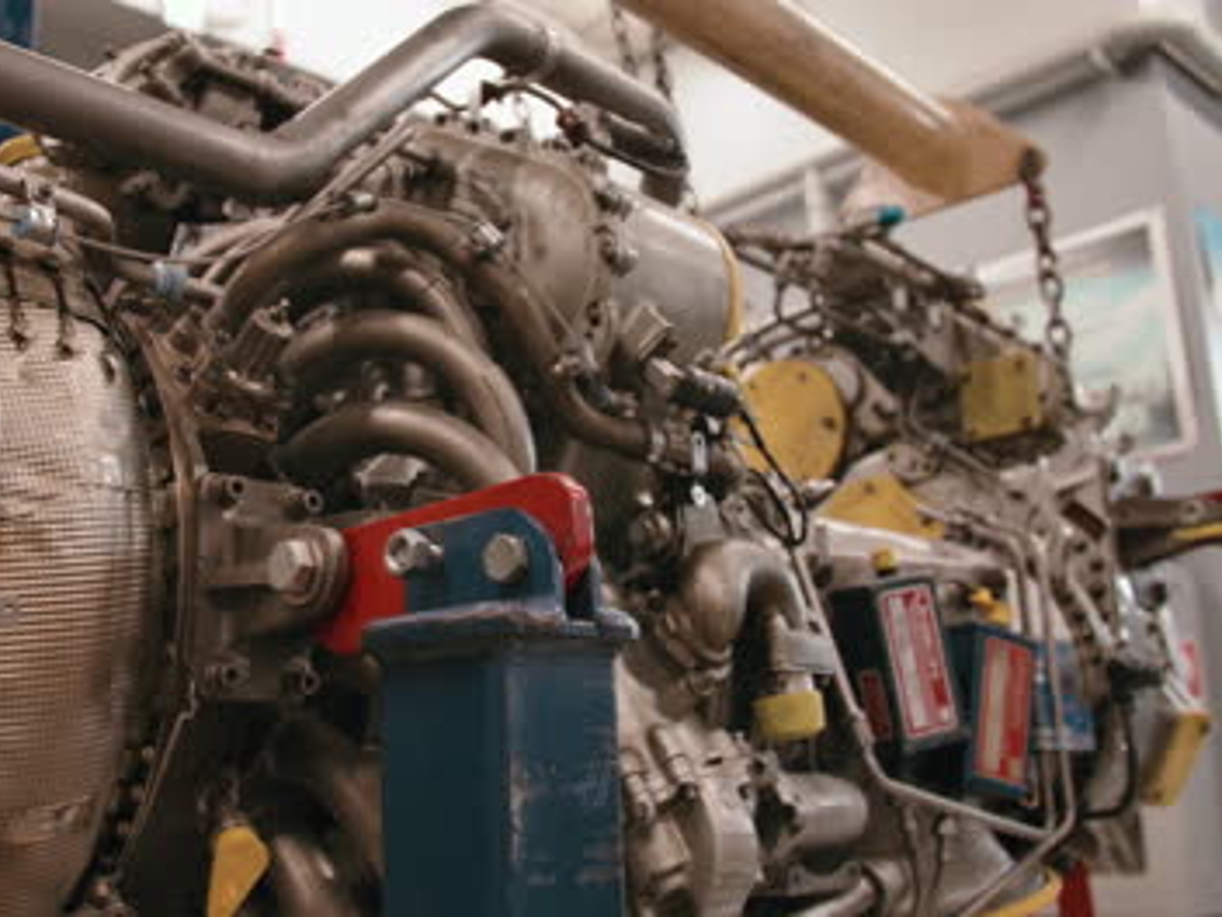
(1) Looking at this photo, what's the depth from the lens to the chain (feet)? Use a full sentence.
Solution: The distance between the lens and the chain is 7.0 ft.
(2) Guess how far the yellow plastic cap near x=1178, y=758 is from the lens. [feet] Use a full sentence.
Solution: The yellow plastic cap near x=1178, y=758 appears at a camera distance of 6.1 ft.
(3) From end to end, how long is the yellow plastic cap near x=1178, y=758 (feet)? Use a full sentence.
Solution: The maximum extent of the yellow plastic cap near x=1178, y=758 is roughly 0.4 ft.
